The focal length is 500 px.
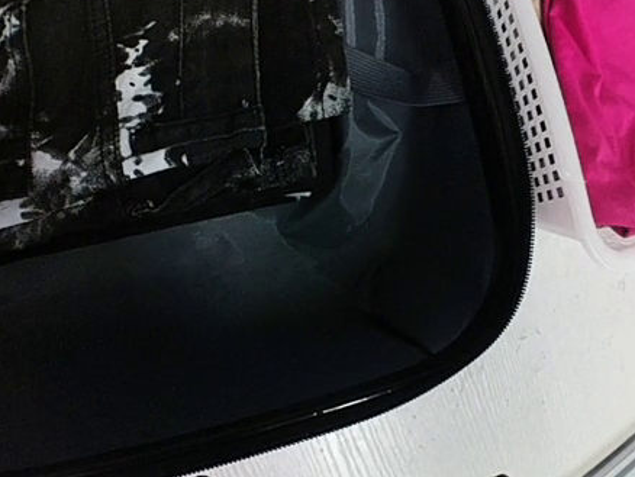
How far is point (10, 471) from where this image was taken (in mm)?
160

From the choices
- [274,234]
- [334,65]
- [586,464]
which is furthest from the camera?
[586,464]

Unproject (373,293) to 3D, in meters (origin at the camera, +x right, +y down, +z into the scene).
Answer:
(0.032, 0.031, 0.281)

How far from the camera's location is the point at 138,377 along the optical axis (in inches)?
8.83

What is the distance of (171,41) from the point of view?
0.236 metres

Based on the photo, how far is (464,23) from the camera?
22.1 cm

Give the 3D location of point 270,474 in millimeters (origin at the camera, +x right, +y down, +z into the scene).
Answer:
(-32, 148, 288)

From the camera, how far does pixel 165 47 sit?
236mm

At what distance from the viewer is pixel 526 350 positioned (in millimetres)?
343

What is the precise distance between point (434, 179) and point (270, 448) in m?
0.152

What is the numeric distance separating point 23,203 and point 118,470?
0.130m

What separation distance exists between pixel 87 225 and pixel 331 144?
131mm

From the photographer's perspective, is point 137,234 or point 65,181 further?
point 137,234

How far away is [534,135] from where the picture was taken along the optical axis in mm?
255

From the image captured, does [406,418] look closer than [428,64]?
No

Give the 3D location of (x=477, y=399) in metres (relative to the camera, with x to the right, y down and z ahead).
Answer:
(0.113, 0.115, 0.329)

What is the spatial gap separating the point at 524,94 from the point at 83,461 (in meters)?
0.280

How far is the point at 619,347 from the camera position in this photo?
371 mm

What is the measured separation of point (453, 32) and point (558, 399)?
0.291m

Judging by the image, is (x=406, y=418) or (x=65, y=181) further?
(x=406, y=418)

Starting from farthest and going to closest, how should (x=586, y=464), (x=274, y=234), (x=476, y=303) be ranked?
1. (x=586, y=464)
2. (x=274, y=234)
3. (x=476, y=303)

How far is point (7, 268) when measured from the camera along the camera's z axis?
0.799ft

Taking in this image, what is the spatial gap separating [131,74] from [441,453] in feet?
1.009
